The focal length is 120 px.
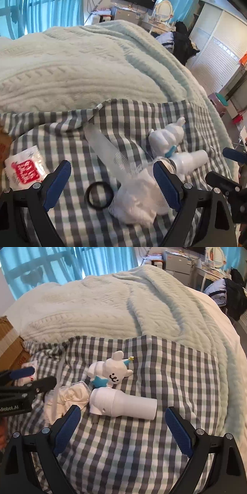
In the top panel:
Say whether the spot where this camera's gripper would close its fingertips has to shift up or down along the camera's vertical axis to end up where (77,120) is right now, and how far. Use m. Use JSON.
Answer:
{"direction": "up", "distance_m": 0.046}

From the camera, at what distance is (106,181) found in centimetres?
14.4

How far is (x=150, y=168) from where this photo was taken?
13.8 cm

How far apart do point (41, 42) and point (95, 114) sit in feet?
1.257

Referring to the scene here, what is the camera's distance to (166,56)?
1.068 ft

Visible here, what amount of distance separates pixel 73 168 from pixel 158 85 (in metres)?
0.233

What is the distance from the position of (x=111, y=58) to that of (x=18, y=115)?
0.844 feet

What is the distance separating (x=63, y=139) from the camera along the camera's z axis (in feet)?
0.494

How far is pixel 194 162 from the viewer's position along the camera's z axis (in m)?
0.164

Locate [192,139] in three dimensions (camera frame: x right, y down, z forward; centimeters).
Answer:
(13.7, 2.9, 20.1)

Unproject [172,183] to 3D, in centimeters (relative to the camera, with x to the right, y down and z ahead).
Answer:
(3.7, 4.3, 7.2)

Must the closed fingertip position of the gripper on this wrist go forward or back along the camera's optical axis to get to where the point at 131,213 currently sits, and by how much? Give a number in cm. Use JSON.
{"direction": "back", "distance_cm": 2.3}

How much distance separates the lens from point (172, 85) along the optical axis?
25.5cm

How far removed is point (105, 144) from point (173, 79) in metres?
0.252

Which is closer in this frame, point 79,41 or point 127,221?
point 127,221

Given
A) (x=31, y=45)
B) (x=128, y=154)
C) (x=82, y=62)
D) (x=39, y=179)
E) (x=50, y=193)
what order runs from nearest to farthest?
(x=50, y=193), (x=39, y=179), (x=128, y=154), (x=82, y=62), (x=31, y=45)

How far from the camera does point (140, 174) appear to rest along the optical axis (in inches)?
5.05

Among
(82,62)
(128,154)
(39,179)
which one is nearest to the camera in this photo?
(39,179)

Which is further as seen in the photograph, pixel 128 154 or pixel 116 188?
pixel 128 154

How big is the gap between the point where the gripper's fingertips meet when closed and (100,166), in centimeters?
3.7

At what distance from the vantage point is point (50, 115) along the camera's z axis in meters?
0.151

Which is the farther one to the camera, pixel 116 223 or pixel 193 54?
pixel 193 54

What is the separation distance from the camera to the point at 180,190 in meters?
0.063

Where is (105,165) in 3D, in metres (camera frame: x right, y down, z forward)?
(-0.025, 0.060, 0.157)

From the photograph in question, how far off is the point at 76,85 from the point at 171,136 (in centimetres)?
17.1

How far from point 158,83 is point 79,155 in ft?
0.716

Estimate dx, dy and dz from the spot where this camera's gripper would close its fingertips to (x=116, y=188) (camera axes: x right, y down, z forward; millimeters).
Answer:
(4, 47, 13)
